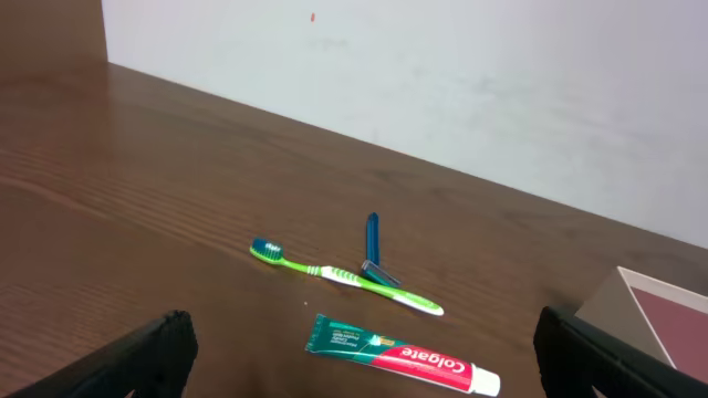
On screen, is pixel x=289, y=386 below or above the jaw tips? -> below
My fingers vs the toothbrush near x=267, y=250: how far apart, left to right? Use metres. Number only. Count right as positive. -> -0.081
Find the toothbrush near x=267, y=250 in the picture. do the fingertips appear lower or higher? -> lower
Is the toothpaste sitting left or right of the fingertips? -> left
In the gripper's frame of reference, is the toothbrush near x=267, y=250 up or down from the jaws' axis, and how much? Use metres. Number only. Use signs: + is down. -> 0.114
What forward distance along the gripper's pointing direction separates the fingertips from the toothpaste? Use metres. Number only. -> 0.124
